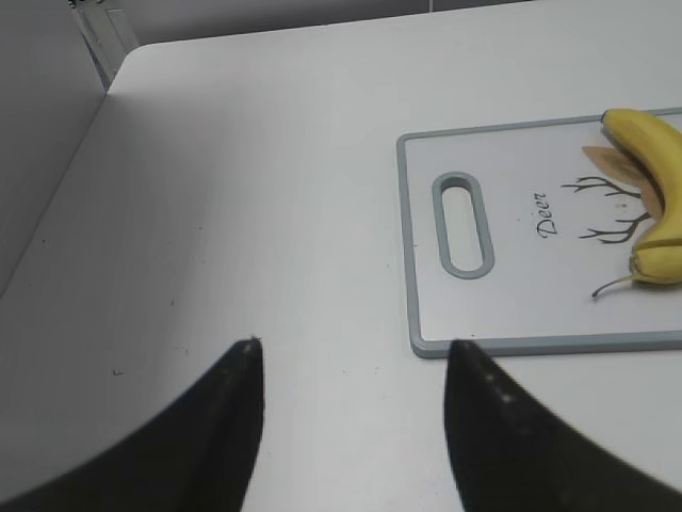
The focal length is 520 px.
### I want to know how far the spot at (x=158, y=284) is from the camera. I need it in m. Reply in plain English.
Around 0.429 meters.

### depth of the spot at (x=336, y=101) relative to the spot at (x=442, y=414), how much more
I need it in m. Reply in plain English.
Depth difference is 0.221 meters.

### How far does the spot at (x=366, y=76) lie from the point of view of this shot, in m? Reply in plain English.
It's roughly 0.573 meters from the lens.

### Give me the direct distance from the spot at (x=366, y=76) to the spot at (x=415, y=488). I need it in m. Reply in plain English.
approx 0.417 meters

### So how far away from us is the spot at (x=415, y=488) in this picture, in m? Reply in plain English.
It's roughly 0.306 meters from the lens.

### Checking: how far is the spot at (x=386, y=282) from my camera right now, in m? Reply in plain English.
Close to 0.399 meters.

### How far off is the spot at (x=88, y=346) from whoever took this picture, in m? Reply in plain English.
The spot at (x=88, y=346) sits about 0.400 meters away.

